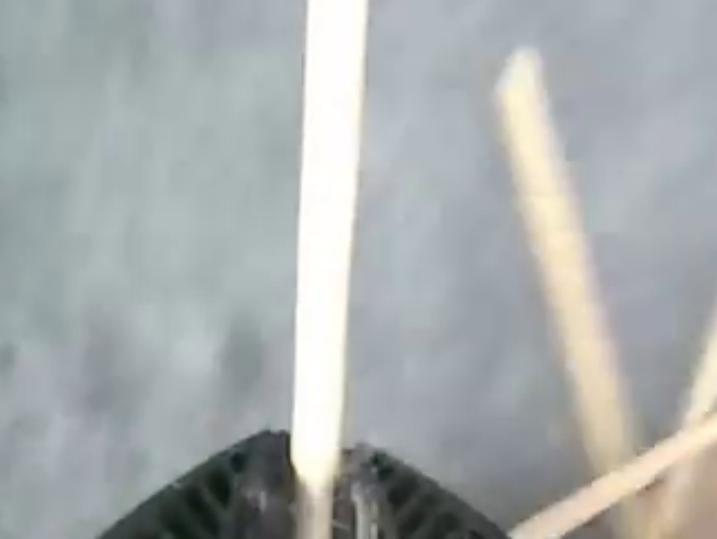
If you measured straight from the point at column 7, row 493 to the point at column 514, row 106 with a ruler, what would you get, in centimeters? ~13.4 centimeters.
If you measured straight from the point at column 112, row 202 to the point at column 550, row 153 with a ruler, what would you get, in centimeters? ~9.7 centimeters.
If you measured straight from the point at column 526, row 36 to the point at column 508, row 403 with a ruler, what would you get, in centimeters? ~8.3 centimeters.
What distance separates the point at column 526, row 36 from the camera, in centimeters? ~22.8 centimeters.
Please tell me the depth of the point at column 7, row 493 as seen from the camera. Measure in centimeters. ~19.7 centimeters.
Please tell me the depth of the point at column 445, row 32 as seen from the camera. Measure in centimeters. ~22.4 centimeters.
